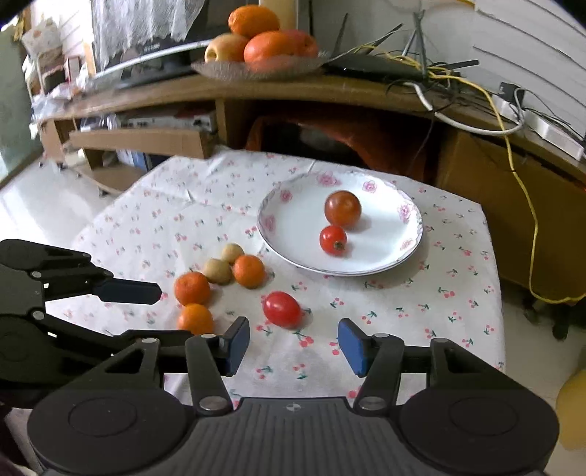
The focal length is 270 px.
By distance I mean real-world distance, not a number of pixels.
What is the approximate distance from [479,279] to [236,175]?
0.380 meters

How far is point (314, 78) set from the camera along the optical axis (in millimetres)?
380

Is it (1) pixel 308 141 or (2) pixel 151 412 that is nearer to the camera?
(2) pixel 151 412

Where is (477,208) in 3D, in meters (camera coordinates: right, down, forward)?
(0.283, -0.077, 0.347)

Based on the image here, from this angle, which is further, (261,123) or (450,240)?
(261,123)

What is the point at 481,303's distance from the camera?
23.3cm

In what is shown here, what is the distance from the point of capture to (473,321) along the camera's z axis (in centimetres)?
22.1

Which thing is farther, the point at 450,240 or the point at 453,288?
the point at 450,240

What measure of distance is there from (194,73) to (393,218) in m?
0.626

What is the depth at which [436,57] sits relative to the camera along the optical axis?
1.603 feet

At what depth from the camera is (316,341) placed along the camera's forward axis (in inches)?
8.89

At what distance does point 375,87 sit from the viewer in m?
0.348

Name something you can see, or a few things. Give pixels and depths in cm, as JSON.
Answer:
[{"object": "large dark tomato", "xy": [342, 208], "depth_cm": 28.8}, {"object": "small red tomato", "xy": [332, 240], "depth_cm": 27.5}, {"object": "white flowered plate", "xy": [293, 234], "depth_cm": 30.7}, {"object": "apple", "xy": [227, 48], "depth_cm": 33.3}, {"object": "wooden desk", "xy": [329, 95], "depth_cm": 34.4}, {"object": "loose red tomato", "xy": [282, 309], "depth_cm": 22.4}]

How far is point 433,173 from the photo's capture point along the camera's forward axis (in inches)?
19.31

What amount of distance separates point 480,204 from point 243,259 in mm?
371

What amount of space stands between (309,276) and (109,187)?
76.9 centimetres

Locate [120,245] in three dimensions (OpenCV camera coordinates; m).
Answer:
(-0.237, -0.017, 0.316)

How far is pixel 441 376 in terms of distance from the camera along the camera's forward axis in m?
0.062
